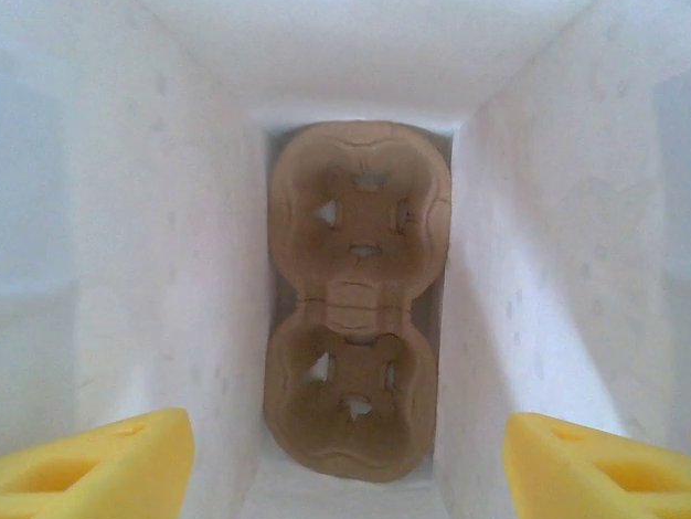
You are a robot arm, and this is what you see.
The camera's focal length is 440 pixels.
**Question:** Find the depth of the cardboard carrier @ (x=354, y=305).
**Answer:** 25.7 cm

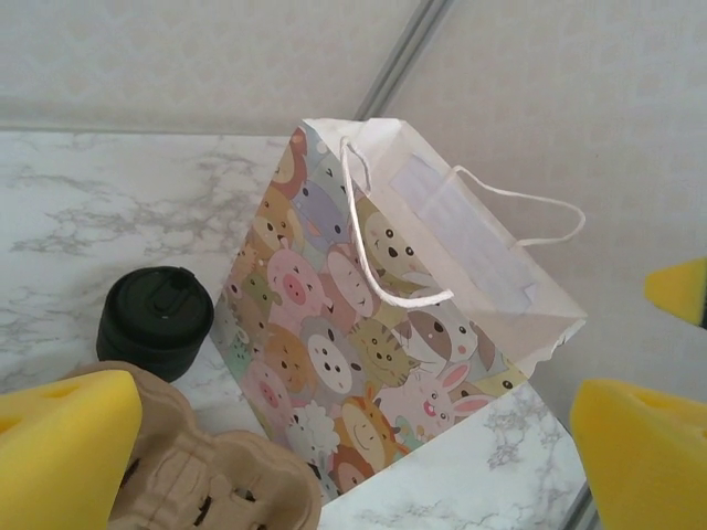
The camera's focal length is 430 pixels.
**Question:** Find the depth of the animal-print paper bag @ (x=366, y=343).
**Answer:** 29.9 cm

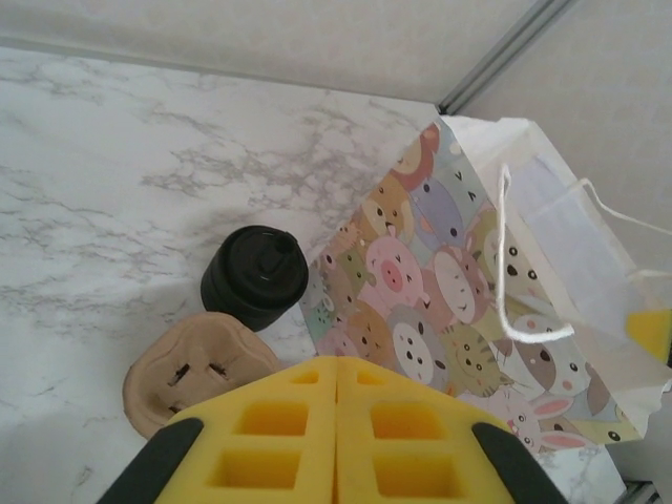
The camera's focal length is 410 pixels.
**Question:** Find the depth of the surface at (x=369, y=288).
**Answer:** 35.5 cm

